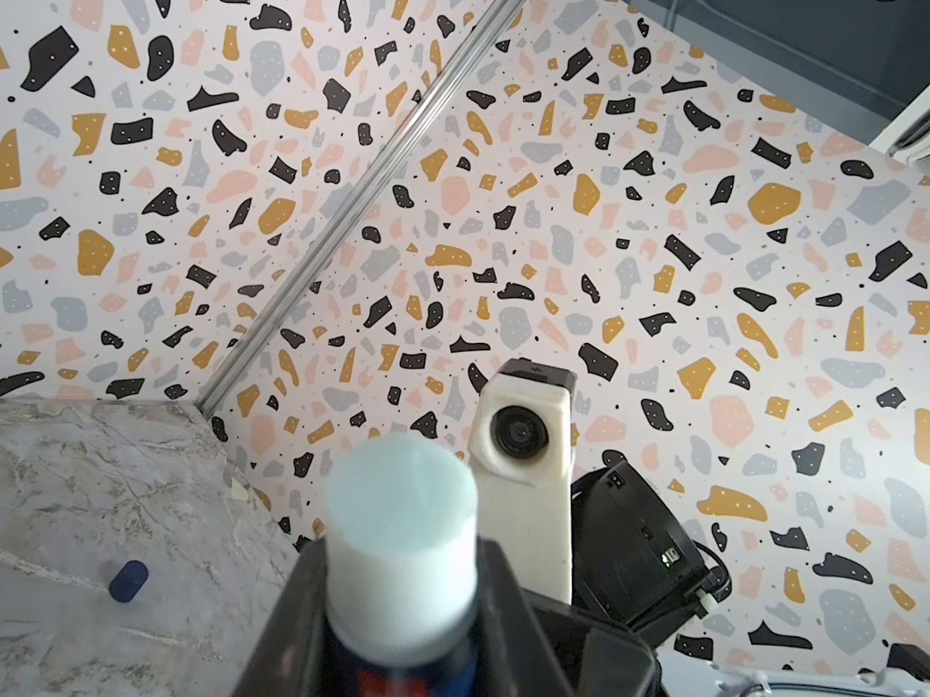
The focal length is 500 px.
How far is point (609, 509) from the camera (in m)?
0.250
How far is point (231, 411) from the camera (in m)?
0.883
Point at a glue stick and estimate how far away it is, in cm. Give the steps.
Location: (400, 494)
Edge pixels: (327, 574), (476, 572)
Size in the image = √((476 − 327)² + (574 − 572)²) = 149 px
Real size ≈ 2.2 cm
Depth = focal length × real size / size in the image = 500 × 2.2 / 149 = 7.4 cm
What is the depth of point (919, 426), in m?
0.601
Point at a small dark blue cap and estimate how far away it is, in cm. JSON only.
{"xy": [131, 575], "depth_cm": 48.5}
